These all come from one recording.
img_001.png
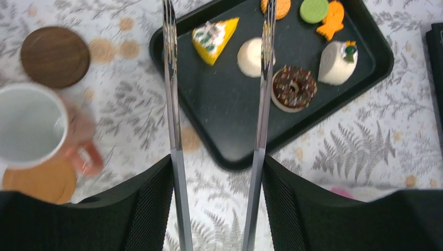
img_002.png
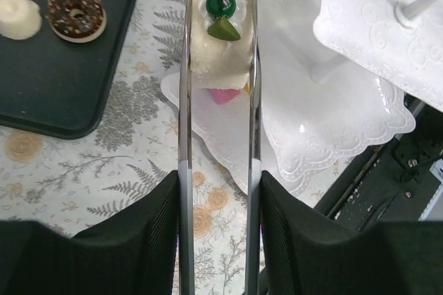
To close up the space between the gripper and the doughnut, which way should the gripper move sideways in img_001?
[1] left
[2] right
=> [2] right
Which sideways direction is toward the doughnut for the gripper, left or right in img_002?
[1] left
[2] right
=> [1] left
